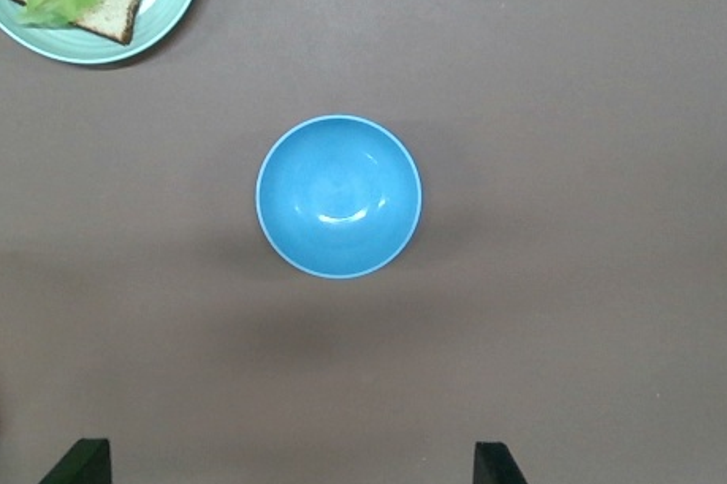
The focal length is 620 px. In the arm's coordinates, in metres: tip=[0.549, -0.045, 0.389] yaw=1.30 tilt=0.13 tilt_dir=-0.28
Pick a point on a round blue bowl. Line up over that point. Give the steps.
Round blue bowl: pixel (338, 189)
Going straight down, the gripper lands at: (322, 201)
Offset right in the picture: about 0.014 m
Offset up in the picture: about 0.010 m
Picture right, in the arm's axes = (cos(yaw), sin(yaw)) = (cos(1.30), sin(1.30)) = (0.267, 0.964)
Picture up, in the arm's axes = (-sin(yaw), cos(yaw)) = (-0.964, 0.267)
Move = offset right * picture right + offset up * picture up = 0.014 * (0.267, 0.964) + 0.010 * (-0.964, 0.267) = (-0.006, 0.016) m
Goal = tip + move = (0.549, -0.045) + (-0.006, 0.016) = (0.543, -0.029) m
Distance to move = sqrt((-0.006)^2 + 0.016^2) = 0.017 m
Already lined up (within 0.02 m)? 0.017 < 0.02, so yes
